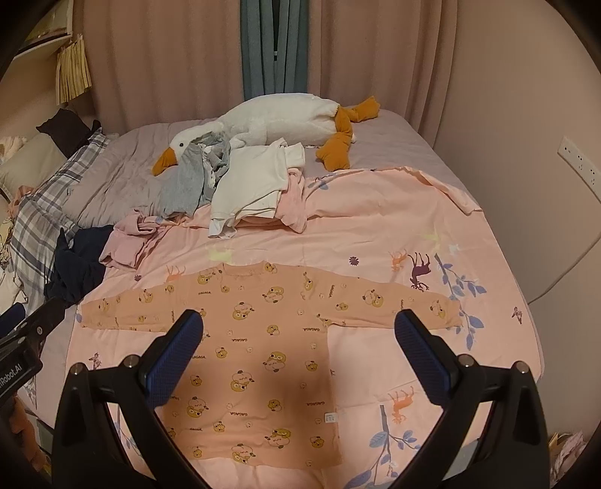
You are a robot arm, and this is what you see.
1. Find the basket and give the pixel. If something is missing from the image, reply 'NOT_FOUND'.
NOT_FOUND
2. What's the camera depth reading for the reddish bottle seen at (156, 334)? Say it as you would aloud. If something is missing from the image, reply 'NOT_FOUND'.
NOT_FOUND
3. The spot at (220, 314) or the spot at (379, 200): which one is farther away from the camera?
the spot at (379, 200)
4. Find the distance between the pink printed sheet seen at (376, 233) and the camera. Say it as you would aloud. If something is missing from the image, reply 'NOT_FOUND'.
twenty-five inches
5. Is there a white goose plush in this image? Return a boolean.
true
